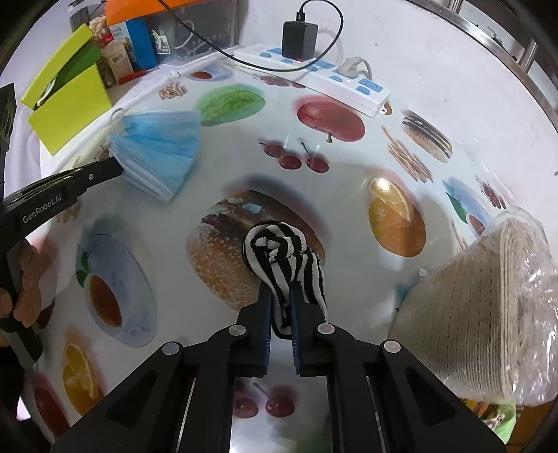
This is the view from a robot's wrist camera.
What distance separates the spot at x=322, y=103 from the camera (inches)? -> Approx. 9.3 inches.
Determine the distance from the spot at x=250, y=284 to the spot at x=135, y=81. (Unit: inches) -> Approx. 17.9 inches.
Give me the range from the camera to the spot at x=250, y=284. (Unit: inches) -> Approx. 5.5 inches.
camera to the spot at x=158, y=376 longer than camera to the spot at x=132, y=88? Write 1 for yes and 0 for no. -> 0
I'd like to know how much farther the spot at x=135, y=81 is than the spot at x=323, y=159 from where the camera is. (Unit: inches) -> Approx. 3.3 inches.
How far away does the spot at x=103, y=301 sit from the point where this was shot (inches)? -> Approx. 4.8 inches.
